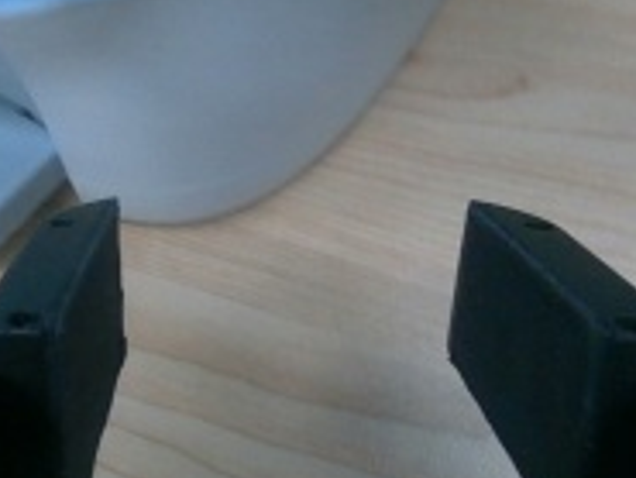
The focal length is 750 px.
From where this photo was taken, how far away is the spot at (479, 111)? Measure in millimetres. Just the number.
221

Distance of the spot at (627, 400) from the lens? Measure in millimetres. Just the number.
77

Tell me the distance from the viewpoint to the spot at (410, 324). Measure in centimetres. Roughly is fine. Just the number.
19

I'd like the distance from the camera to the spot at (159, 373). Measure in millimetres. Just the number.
175

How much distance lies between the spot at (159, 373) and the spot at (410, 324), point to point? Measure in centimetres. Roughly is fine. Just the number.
6

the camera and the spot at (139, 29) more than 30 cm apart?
no

